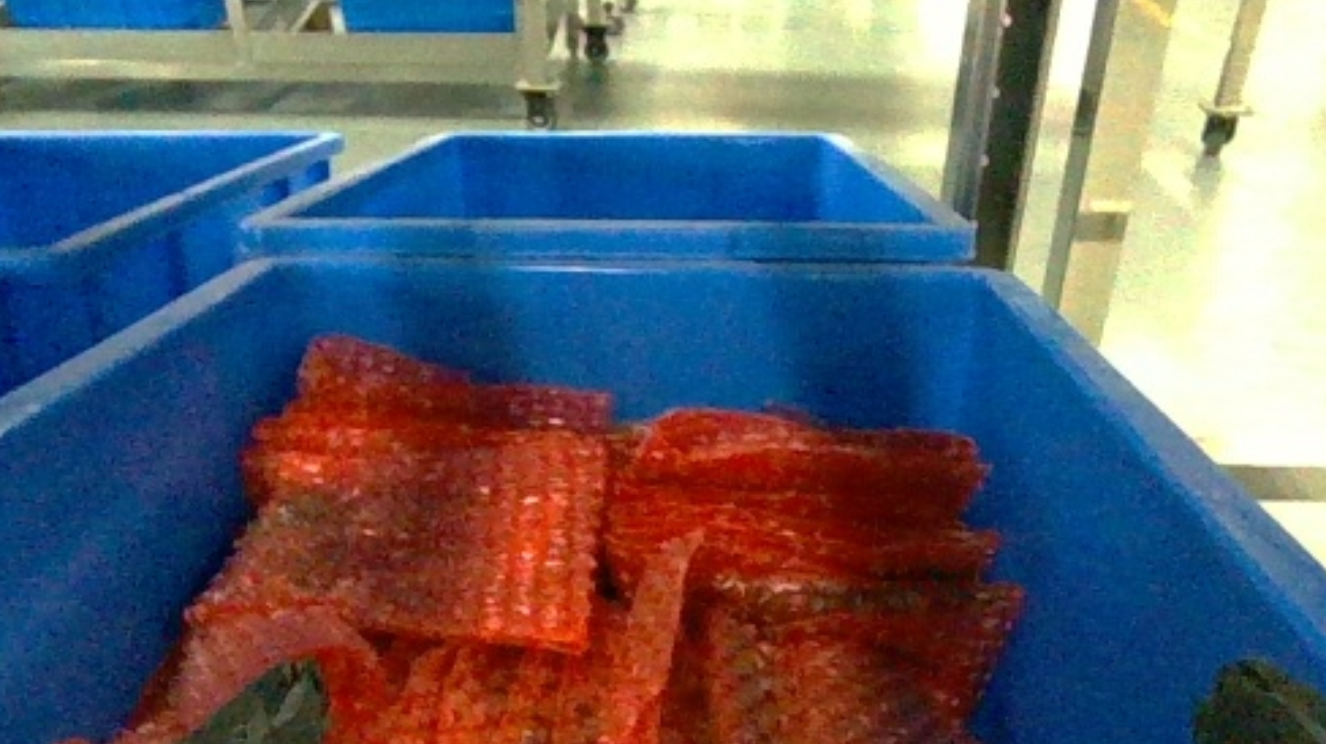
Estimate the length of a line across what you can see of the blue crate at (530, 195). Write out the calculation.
True span ≈ 35.6 cm
Endpoints: (303, 194), (930, 199)
Span in the image = √((930 - 303)² + (199 - 194)²) = 627 px
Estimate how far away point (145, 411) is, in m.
0.383
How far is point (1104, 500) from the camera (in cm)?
32.8
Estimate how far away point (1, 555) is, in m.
0.305
